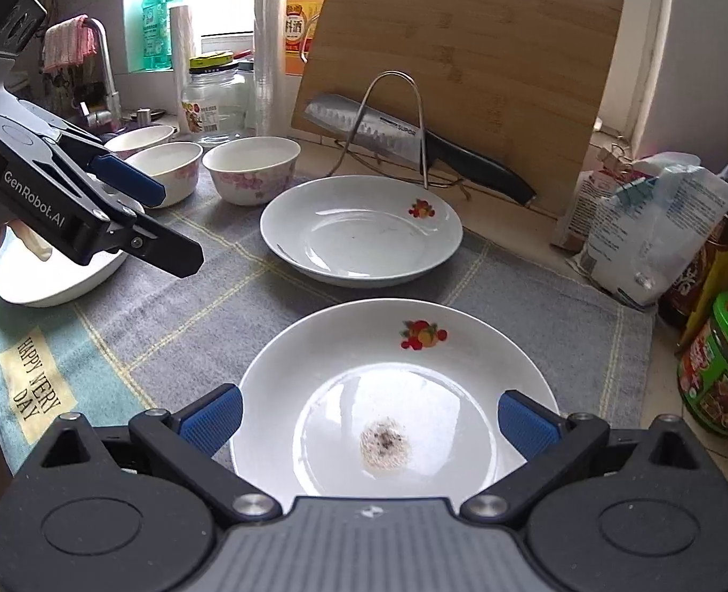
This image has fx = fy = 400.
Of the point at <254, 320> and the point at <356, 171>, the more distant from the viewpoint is the point at <356, 171>.
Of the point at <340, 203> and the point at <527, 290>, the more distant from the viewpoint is the point at <340, 203>.
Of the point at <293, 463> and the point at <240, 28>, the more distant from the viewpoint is the point at <240, 28>.
